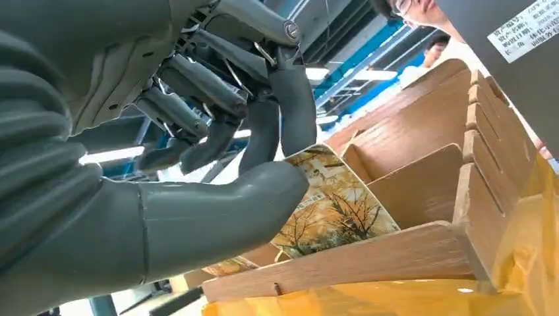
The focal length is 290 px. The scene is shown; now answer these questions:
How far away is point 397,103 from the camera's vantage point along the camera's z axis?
0.223 metres

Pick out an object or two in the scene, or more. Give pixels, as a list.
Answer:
- box (422,257)
